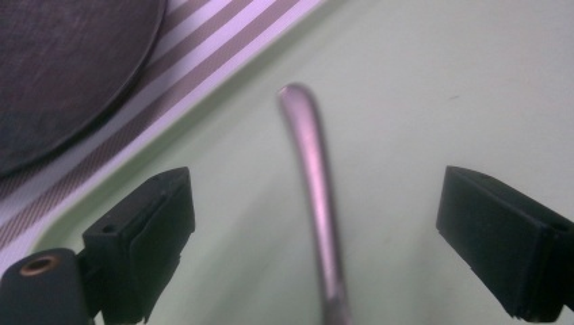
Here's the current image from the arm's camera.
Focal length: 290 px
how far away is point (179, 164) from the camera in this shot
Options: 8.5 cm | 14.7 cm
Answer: 14.7 cm
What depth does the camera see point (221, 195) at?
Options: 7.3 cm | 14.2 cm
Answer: 14.2 cm
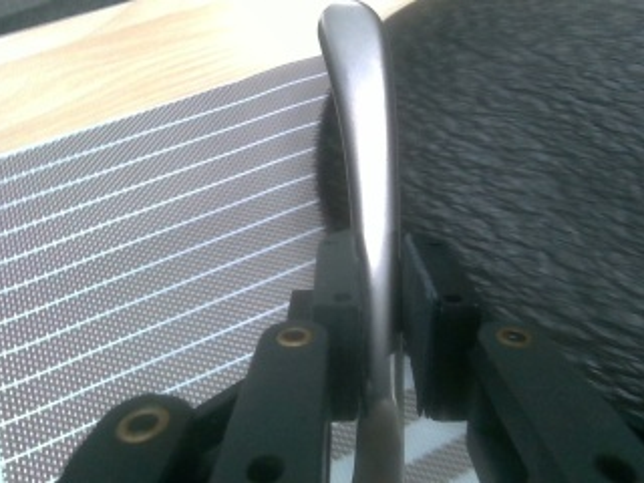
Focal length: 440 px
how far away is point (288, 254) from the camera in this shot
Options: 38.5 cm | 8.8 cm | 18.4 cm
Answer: 18.4 cm
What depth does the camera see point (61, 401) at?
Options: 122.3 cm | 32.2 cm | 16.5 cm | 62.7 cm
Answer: 16.5 cm
